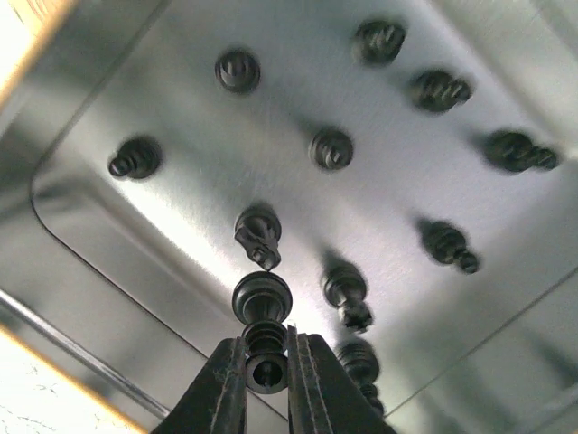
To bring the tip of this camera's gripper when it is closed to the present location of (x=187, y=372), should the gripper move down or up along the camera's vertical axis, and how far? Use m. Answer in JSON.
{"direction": "down", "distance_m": 0.034}

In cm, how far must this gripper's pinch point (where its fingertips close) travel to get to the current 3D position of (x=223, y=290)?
6.7

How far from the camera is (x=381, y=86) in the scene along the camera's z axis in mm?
140

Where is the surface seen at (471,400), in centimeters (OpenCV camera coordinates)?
(8.2, 8.2, 17.8)

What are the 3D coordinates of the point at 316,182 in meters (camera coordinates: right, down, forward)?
(0.010, -0.013, 0.148)

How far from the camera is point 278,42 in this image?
0.438 feet

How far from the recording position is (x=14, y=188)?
5.31 inches

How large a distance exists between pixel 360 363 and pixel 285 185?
0.258 ft

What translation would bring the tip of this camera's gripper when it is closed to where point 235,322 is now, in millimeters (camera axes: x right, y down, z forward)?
(-19, 10, 67)

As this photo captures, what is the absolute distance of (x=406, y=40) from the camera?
136 mm

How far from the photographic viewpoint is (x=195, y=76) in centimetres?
13.5

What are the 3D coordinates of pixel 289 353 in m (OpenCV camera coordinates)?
(0.000, 0.028, 0.080)

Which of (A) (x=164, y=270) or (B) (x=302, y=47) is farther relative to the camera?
(A) (x=164, y=270)

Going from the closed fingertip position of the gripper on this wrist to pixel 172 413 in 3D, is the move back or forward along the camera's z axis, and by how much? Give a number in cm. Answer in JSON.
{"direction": "back", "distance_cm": 4.0}

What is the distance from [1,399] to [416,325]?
195 mm

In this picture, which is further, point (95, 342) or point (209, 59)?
point (95, 342)

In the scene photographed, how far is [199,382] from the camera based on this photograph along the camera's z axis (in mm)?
64

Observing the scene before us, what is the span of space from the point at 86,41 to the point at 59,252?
0.081m

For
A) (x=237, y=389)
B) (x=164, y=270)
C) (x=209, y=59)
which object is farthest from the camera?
(x=164, y=270)

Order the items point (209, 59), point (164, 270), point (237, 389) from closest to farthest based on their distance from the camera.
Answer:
point (237, 389) → point (209, 59) → point (164, 270)

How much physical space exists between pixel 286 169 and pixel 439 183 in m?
0.058

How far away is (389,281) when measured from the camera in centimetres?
16.1

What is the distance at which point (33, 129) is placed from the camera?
13.9 centimetres

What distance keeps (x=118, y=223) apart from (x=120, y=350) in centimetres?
5.9

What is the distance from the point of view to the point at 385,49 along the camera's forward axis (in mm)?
120

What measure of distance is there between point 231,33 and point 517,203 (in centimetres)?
12.4

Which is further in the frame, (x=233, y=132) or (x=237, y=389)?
(x=233, y=132)
